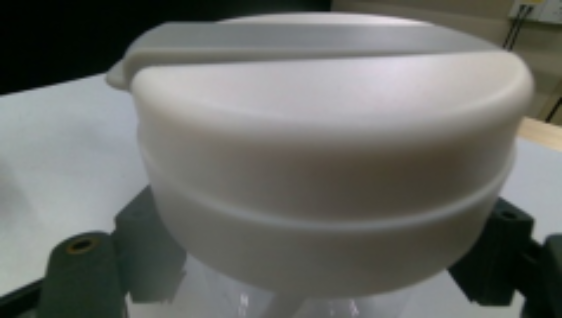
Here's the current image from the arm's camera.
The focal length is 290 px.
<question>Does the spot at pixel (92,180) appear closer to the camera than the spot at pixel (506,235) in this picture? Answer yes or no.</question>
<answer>no</answer>
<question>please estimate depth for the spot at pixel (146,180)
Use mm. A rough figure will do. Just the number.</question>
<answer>208</answer>
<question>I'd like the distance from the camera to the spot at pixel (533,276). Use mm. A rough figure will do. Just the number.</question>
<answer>69</answer>
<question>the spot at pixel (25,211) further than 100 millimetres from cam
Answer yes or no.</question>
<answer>yes</answer>
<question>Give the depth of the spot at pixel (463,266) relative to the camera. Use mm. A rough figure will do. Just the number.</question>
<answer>84</answer>
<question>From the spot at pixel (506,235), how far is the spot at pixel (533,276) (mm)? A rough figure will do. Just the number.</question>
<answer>10</answer>
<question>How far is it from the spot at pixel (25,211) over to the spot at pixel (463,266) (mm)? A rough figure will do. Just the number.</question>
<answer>241</answer>
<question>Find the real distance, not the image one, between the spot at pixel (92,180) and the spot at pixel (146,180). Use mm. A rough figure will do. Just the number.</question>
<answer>39</answer>
